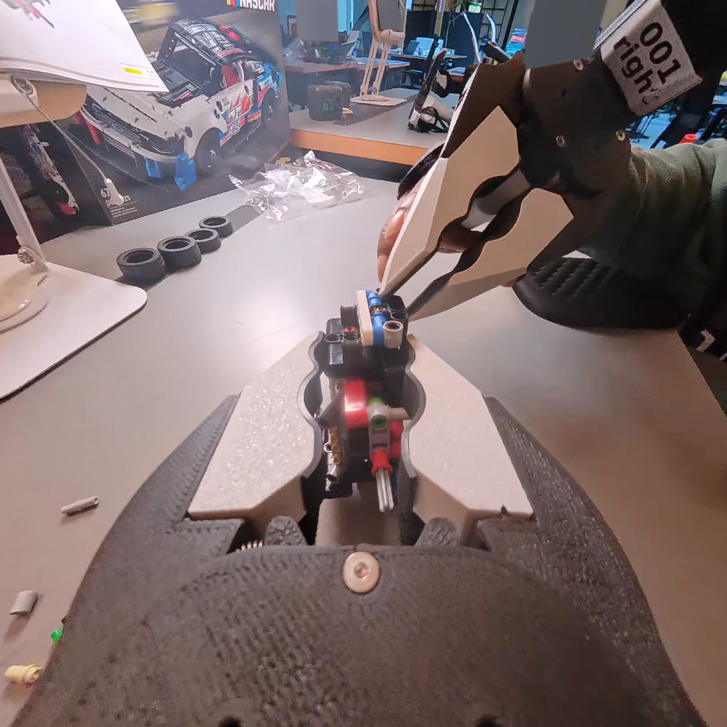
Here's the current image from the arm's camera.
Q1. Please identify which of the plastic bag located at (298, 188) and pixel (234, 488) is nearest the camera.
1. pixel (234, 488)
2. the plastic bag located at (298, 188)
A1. 1. pixel (234, 488)

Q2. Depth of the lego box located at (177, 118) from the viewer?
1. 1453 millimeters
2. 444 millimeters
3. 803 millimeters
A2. 2. 444 millimeters

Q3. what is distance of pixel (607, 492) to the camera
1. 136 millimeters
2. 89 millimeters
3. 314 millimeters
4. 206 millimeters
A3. 4. 206 millimeters

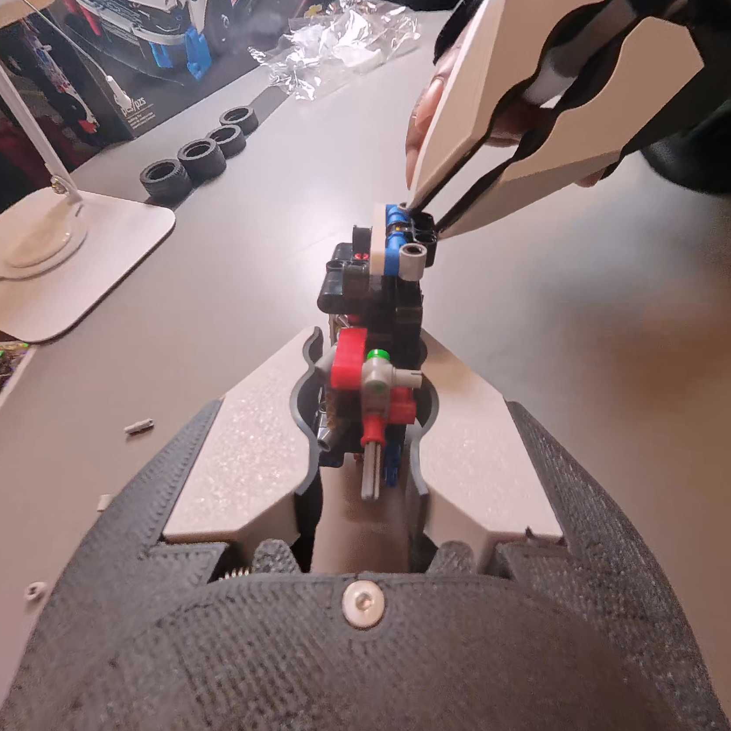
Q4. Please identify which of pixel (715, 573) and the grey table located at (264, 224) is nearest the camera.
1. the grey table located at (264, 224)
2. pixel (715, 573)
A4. 2. pixel (715, 573)

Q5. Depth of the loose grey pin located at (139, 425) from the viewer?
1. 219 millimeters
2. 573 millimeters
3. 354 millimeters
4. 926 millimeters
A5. 1. 219 millimeters

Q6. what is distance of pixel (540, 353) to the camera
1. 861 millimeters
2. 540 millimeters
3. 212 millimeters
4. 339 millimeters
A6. 3. 212 millimeters

